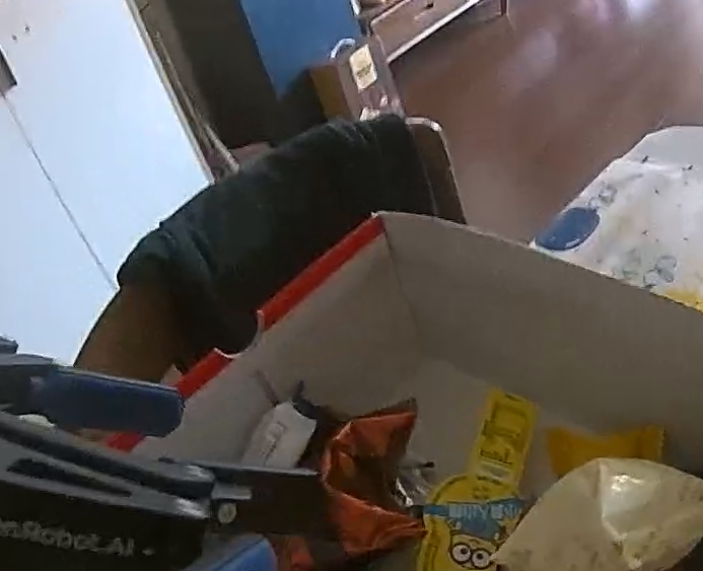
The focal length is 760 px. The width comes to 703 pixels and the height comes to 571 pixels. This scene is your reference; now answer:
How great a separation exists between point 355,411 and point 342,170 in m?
0.303

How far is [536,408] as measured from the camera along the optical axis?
0.373m

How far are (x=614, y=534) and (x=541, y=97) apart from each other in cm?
233.3

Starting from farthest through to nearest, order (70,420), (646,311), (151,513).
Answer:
1. (646,311)
2. (70,420)
3. (151,513)

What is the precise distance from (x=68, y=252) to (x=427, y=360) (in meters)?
1.580

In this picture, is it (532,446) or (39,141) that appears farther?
(39,141)

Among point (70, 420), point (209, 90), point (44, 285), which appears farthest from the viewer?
point (209, 90)

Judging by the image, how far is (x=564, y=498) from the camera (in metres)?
0.255

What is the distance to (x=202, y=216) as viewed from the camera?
0.640m

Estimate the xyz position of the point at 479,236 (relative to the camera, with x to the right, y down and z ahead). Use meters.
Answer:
(0.061, -0.024, 0.360)

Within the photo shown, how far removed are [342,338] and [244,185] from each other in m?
0.288

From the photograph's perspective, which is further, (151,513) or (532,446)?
(532,446)

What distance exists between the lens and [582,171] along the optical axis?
197.8cm

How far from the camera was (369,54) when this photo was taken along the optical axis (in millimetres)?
2303

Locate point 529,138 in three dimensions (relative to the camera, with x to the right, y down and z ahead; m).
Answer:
(0.518, -0.448, 2.203)

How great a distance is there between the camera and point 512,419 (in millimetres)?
371

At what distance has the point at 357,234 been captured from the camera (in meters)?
0.400

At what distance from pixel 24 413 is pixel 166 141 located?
1850mm

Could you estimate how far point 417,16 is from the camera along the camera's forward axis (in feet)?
8.482

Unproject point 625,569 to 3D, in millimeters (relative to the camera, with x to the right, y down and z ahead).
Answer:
(89, 95, 228)

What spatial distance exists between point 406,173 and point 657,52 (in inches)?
83.75

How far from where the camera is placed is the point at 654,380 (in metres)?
0.311

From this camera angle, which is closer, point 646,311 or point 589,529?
point 589,529
